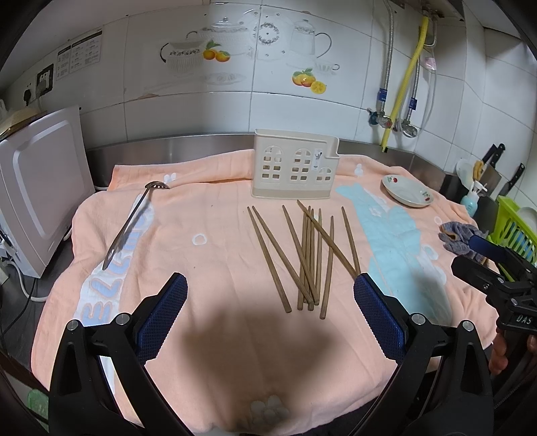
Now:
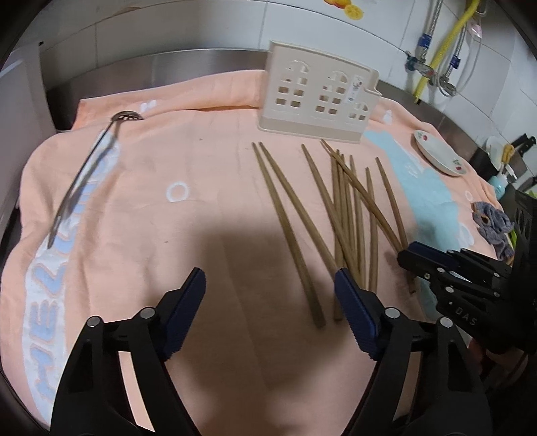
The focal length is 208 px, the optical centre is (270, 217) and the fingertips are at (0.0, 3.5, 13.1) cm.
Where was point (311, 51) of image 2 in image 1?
[281, 137]
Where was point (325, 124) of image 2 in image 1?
[299, 188]
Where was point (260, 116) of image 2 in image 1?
[253, 187]
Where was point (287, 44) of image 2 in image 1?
[265, 134]
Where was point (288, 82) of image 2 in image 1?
[269, 161]
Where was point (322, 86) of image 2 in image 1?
[292, 161]
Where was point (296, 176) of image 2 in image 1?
[277, 228]
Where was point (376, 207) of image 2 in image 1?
[335, 244]
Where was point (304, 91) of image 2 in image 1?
[280, 166]
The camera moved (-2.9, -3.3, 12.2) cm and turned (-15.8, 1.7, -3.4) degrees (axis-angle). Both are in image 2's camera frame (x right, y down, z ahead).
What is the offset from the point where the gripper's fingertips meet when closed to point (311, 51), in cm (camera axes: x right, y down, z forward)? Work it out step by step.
Match in image 1: (281, 137)
Lens distortion: too large to triangulate
Depth by eye ~ 20.2 cm
Right of the camera ~ 5.3 cm
Down from the camera ~ -21.7 cm
From the fingertips = (right, down, depth) - fingertips = (5.3, -21.7, 20.2) - (0.0, 3.5, 13.1) = (5.3, -25.2, 7.1) cm
Between the fingers? no
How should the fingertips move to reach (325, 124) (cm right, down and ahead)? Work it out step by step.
Match in image 1: (299, 188)
Lens distortion: too large to triangulate
Depth by eye ~ 30.2 cm
Right of the camera ~ 8.8 cm
Down from the camera ~ -14.9 cm
From the fingertips = (right, down, depth) - fingertips = (8.8, -14.9, 30.2) - (0.0, 3.5, 13.1) = (8.8, -18.4, 17.1) cm
Between the fingers? no
